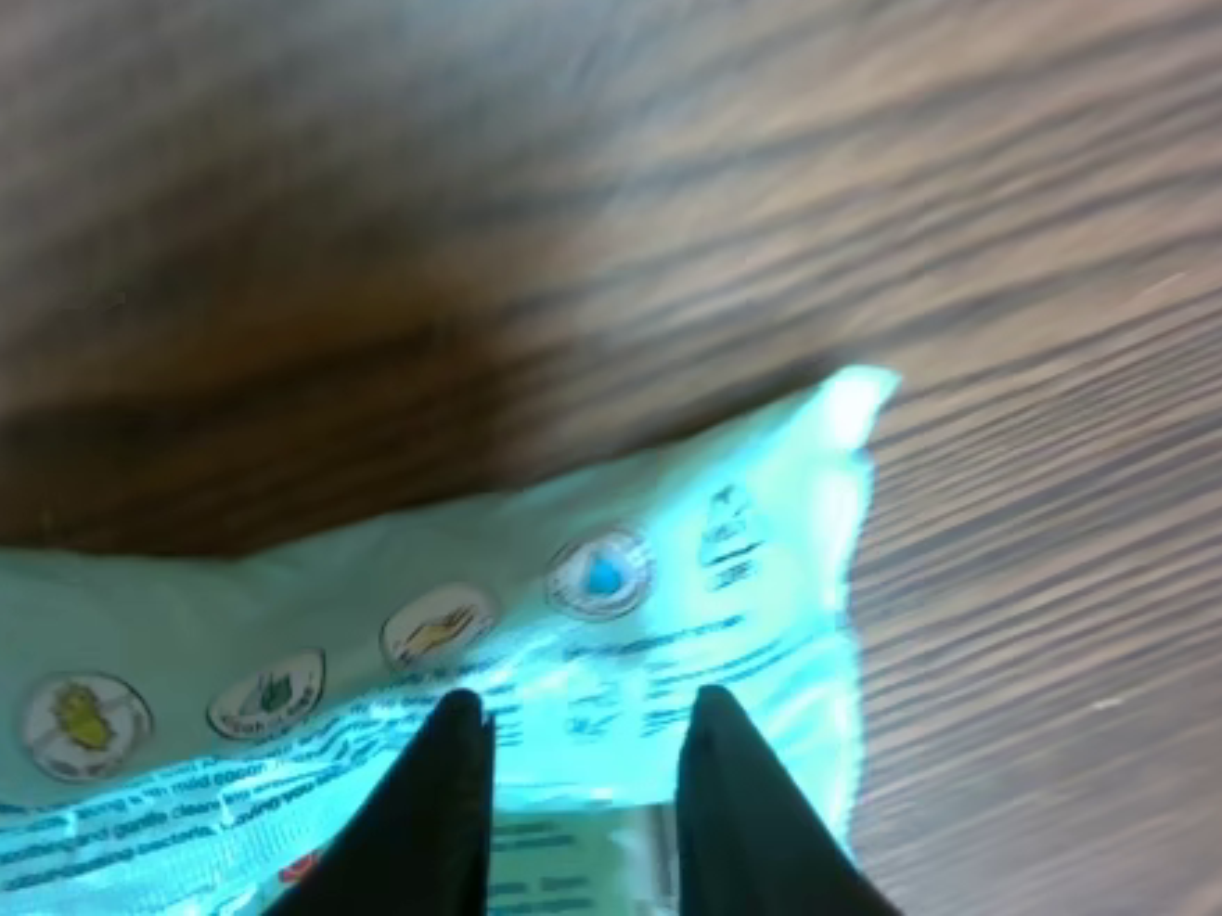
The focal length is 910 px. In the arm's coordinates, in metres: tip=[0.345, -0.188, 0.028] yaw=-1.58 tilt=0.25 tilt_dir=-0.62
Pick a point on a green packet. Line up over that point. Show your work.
Green packet: at (118, 722)
Going straight down, the gripper lands at: (532, 610)
Gap right in the picture ~ -0.053 m
Gap up in the picture ~ -0.010 m
Picture right, in the arm's axes = (cos(yaw), sin(yaw)) = (cos(-1.58), sin(-1.58)) = (-0.009, -1.000)
Picture up, in the arm's axes = (-sin(yaw), cos(yaw)) = (1.000, -0.009)
Move = gap right * picture right + gap up * picture up = -0.053 * (-0.009, -1.000) + (-0.010) * (1.000, -0.009) = (-0.010, 0.053) m
Goal = tip + move = (0.345, -0.188) + (-0.010, 0.053) = (0.335, -0.135) m
Distance to move = sqrt((-0.010)**2 + 0.053**2) = 0.054 m
Lined up to begin with (within 0.02 m)? 0.054 >= 0.02, so no
